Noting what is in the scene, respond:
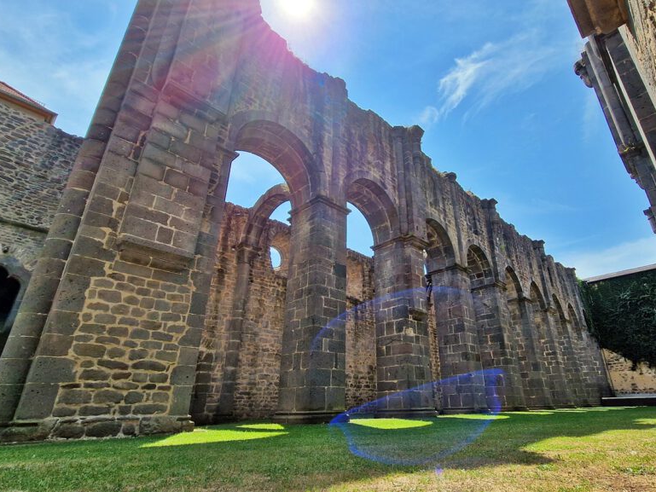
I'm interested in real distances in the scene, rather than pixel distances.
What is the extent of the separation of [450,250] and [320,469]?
10529mm

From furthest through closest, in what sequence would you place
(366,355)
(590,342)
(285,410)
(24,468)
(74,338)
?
(590,342)
(366,355)
(285,410)
(74,338)
(24,468)

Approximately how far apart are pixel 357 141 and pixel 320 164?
81.3 inches

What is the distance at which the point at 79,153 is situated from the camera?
5.38m

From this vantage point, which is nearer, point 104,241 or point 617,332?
point 104,241

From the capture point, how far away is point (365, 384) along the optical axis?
1347cm

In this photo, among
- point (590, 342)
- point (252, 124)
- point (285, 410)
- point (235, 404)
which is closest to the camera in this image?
point (285, 410)

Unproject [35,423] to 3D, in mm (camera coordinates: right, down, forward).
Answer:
(-2981, 1836, 4151)

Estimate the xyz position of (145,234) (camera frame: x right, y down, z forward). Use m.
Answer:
(-2.41, -0.16, 5.23)

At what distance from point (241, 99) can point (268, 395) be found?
8.37 metres

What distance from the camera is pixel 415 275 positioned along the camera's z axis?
9.34 meters

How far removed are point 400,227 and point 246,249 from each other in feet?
16.4

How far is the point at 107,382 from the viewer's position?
15.2 feet

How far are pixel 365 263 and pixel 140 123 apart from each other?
11000mm

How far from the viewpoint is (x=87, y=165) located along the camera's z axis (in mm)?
5397

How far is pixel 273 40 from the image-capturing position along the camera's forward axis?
9080 mm

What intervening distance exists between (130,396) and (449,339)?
28.1 feet

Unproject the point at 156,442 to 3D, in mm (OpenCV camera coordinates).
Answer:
(-1704, 2000, 3918)

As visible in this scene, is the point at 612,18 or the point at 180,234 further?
the point at 180,234

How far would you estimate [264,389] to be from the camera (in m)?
11.3

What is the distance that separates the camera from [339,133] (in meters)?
9.65

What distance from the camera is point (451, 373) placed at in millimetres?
10249

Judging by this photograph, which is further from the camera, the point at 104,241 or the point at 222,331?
the point at 222,331
